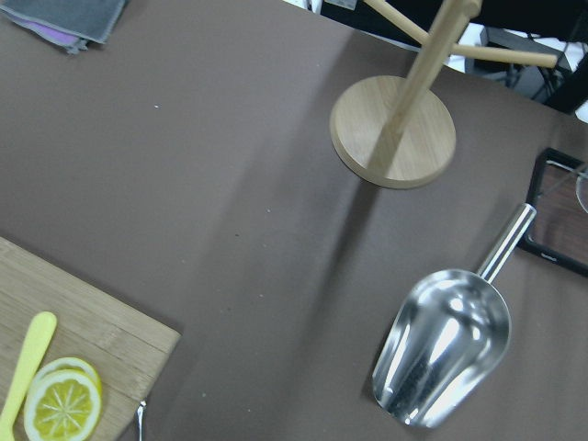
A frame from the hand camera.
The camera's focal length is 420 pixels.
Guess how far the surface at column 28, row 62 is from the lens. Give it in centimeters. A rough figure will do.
Around 50 centimeters.

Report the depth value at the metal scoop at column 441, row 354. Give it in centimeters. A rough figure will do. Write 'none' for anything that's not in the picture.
Around 39 centimeters.

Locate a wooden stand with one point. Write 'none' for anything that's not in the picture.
column 392, row 133

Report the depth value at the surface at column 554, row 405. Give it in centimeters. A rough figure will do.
Around 41 centimeters.

